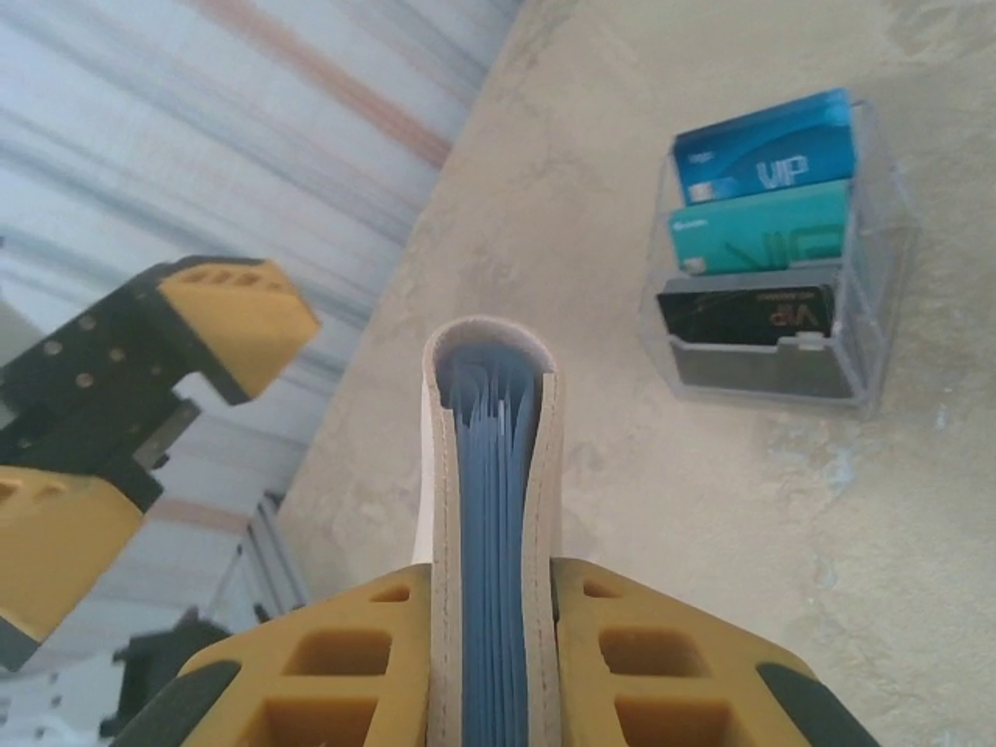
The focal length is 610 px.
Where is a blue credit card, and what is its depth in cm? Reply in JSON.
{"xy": [797, 143], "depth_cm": 26.7}
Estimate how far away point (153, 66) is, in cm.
59.3
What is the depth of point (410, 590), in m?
0.080
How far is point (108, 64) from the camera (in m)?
0.575
